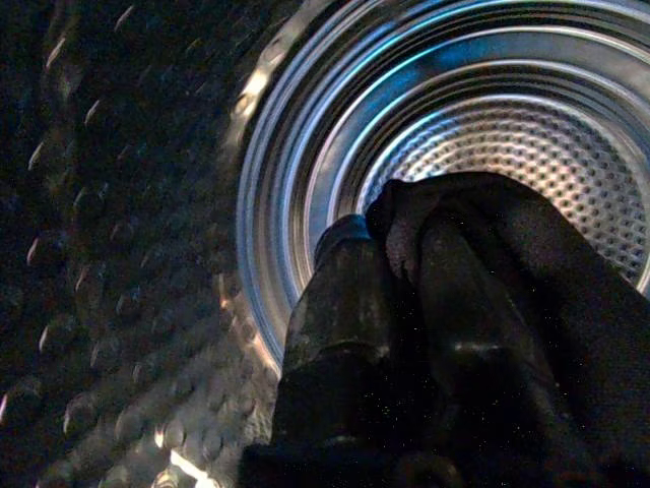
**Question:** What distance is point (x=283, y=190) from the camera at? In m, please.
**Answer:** 0.476 m

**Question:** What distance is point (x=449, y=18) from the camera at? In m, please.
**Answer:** 0.401 m

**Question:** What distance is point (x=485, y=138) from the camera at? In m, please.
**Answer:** 0.458 m

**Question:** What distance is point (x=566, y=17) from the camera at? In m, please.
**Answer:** 0.381 m

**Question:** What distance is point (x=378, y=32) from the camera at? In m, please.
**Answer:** 0.411 m

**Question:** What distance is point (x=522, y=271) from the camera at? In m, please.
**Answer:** 0.084 m

